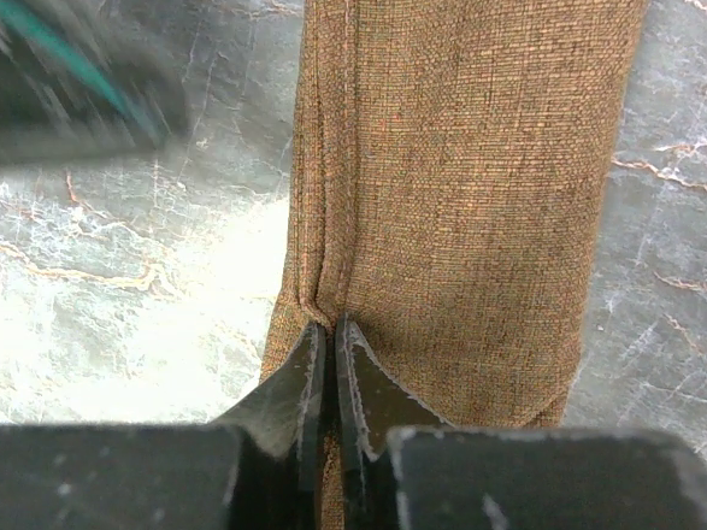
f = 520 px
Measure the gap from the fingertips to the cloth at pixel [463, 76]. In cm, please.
7.6
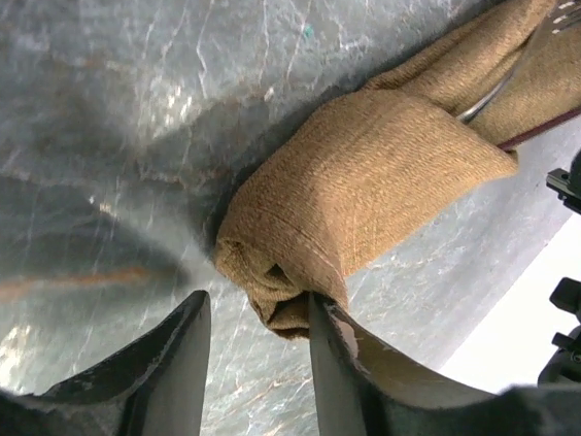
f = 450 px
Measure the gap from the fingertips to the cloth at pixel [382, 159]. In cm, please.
6.1
